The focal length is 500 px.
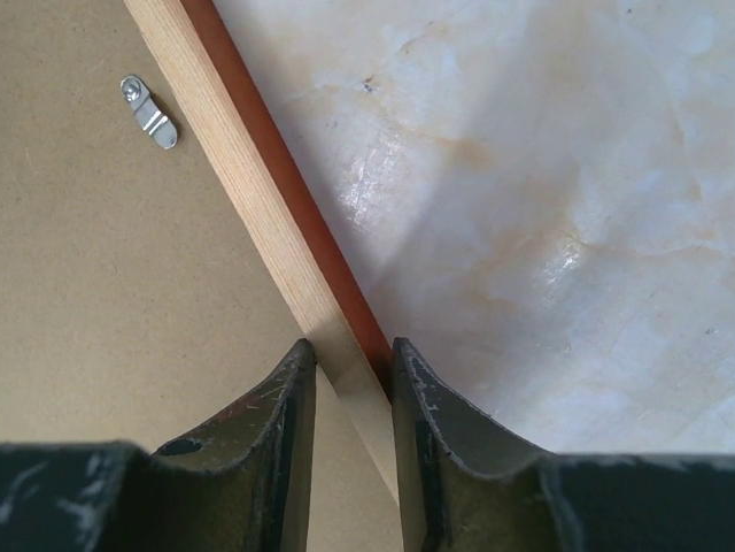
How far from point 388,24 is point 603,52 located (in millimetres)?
53

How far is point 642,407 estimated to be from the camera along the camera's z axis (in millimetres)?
141

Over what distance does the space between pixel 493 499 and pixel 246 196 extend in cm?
10.3

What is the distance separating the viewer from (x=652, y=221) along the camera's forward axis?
4.97 inches

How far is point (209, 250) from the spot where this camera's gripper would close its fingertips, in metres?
0.054

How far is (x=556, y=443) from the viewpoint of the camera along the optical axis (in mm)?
151

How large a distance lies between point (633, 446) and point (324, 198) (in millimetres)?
117

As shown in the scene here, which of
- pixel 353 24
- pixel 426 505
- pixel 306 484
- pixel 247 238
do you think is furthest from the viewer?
pixel 247 238

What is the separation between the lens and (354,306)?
14.2 centimetres

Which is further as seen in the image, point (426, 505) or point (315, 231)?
point (315, 231)

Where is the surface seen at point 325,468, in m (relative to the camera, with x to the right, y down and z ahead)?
(-0.014, 0.065, 0.167)

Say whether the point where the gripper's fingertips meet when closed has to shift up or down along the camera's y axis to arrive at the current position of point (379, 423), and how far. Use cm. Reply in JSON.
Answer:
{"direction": "down", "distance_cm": 2.0}

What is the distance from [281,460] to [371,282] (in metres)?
0.079

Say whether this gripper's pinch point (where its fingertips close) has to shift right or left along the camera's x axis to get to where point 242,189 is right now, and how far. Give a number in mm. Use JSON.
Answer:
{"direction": "left", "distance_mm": 29}

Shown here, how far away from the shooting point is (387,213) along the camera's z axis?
0.143 metres

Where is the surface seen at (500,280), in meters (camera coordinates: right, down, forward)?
(0.038, 0.001, 0.141)

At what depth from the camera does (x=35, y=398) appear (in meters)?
0.190

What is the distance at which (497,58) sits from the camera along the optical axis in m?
0.124

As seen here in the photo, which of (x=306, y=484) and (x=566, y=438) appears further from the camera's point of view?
(x=566, y=438)

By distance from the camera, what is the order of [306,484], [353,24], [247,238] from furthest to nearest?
[247,238] > [353,24] > [306,484]

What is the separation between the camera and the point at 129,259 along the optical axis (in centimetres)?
16.0

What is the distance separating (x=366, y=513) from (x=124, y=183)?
0.134 m

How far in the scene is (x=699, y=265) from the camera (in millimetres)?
126

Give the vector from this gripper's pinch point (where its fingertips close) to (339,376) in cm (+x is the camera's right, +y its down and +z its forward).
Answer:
(-0.5, 0.7, -0.9)

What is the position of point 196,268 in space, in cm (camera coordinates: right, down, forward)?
(-5.3, -0.2, 15.6)

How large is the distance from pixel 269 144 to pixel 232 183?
0.015 m
